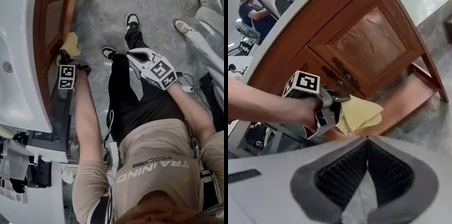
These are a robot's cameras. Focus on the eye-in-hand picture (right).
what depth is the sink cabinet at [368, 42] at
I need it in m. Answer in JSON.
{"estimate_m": 0.305}
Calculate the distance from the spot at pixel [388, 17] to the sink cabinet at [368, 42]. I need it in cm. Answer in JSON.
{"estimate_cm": 9.7}
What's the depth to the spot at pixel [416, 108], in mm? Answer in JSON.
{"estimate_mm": 525}
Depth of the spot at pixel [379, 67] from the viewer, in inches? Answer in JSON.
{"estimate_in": 14.3}
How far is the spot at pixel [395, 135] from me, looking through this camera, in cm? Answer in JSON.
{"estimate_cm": 70.0}
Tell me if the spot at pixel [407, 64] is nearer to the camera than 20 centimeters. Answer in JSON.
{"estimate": false}
